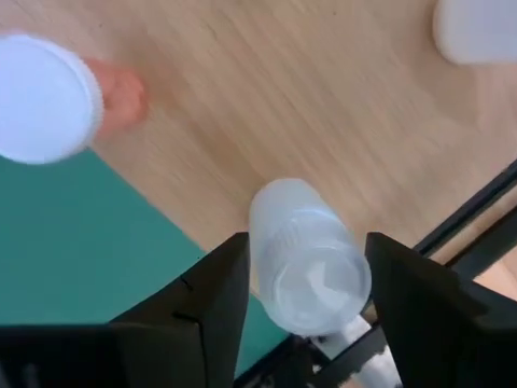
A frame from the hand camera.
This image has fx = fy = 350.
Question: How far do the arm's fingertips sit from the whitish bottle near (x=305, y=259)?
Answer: around 0.018 metres

